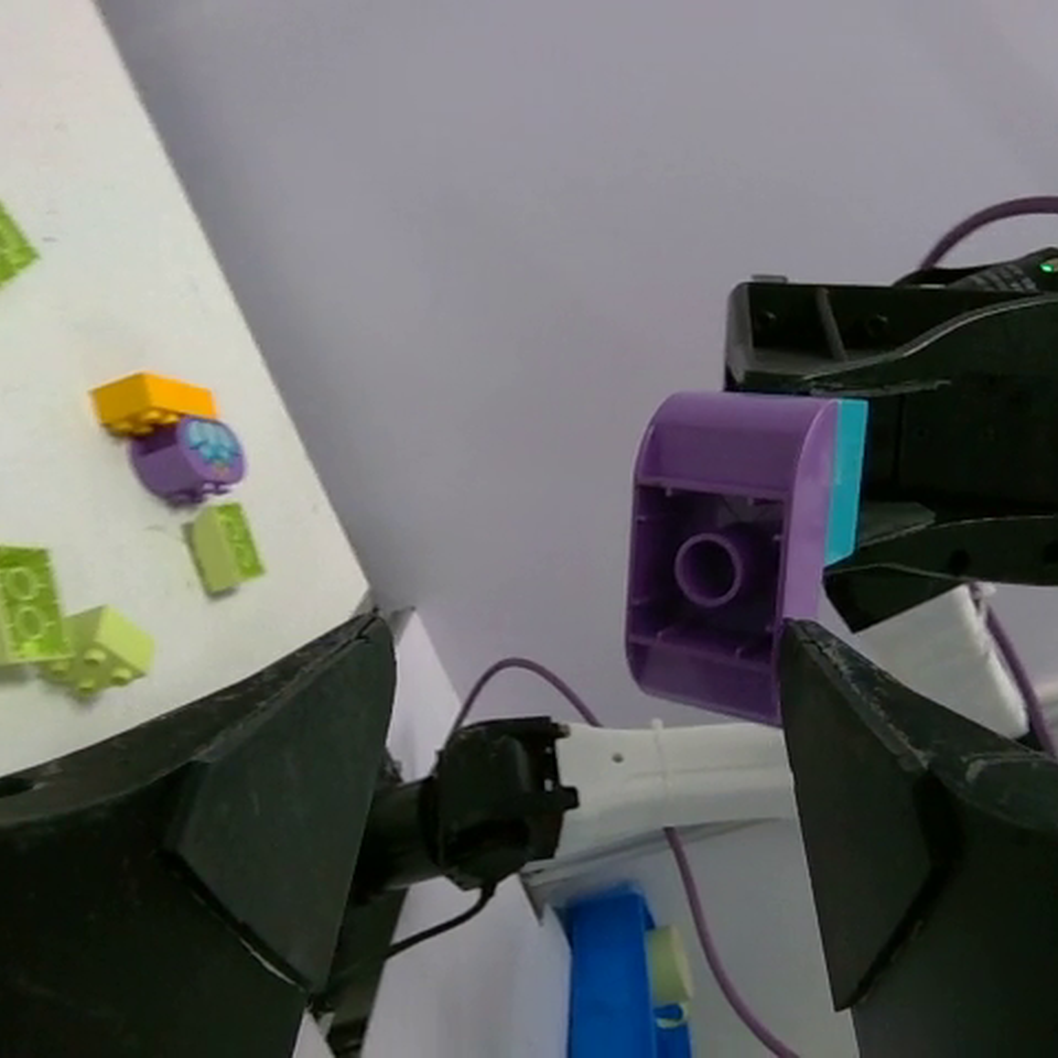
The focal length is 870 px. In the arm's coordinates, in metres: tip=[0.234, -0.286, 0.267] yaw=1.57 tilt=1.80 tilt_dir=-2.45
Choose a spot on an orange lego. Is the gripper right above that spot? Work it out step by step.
Orange lego: at (142, 402)
Going straight down, the gripper lands at: (582, 634)
Gap right in the image ~ -0.120 m
Gap up in the image ~ 0.308 m
Image right, in the arm's axes = (cos(yaw), sin(yaw)) = (cos(1.57), sin(1.57)) = (0.001, 1.000)
Image up, in the arm's axes = (-sin(yaw), cos(yaw)) = (-1.000, 0.001)
Move = gap right * image right + gap up * image up = -0.120 * (0.001, 1.000) + 0.308 * (-1.000, 0.001) = (-0.308, -0.120) m
Target = tip + move = (0.234, -0.286) + (-0.308, -0.120) = (-0.074, -0.406) m
Length of the move = sqrt((-0.308)**2 + (-0.120)**2) = 0.331 m
Lined up (within 0.02 m)? 0.331 >= 0.02, so no
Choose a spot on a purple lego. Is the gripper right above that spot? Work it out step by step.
Purple lego: at (730, 512)
Going straight down, the gripper lands at: (582, 634)
Gap right in the image ~ -0.009 m (measured in the arm's xy plane; from this camera angle, the point appears right of the landing spot)
Gap up in the image ~ 0.016 m
Image right, in the arm's axes = (cos(yaw), sin(yaw)) = (cos(1.57), sin(1.57)) = (0.001, 1.000)
Image up, in the arm's axes = (-sin(yaw), cos(yaw)) = (-1.000, 0.001)
Move = gap right * image right + gap up * image up = -0.009 * (0.001, 1.000) + 0.016 * (-1.000, 0.001) = (-0.016, -0.009) m
Target = tip + move = (0.234, -0.286) + (-0.016, -0.009) = (0.218, -0.295) m
Length of the move = sqrt((-0.016)**2 + (-0.009)**2) = 0.018 m
Lined up (within 0.02 m)? 0.018 < 0.02, so yes
